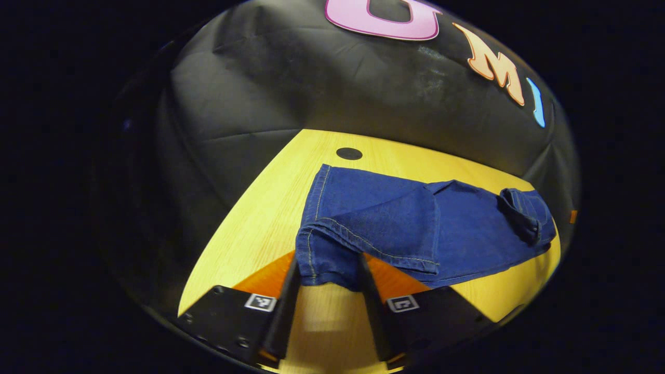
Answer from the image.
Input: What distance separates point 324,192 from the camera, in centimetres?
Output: Maybe 23.2 centimetres.
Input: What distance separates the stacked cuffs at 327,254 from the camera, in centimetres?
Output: Maybe 14.4 centimetres.
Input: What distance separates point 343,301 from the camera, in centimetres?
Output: Maybe 11.8 centimetres.
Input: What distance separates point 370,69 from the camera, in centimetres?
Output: Maybe 27.8 centimetres.
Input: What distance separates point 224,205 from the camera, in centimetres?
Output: Maybe 54.3 centimetres.
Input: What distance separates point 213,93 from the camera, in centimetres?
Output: Maybe 28.6 centimetres.
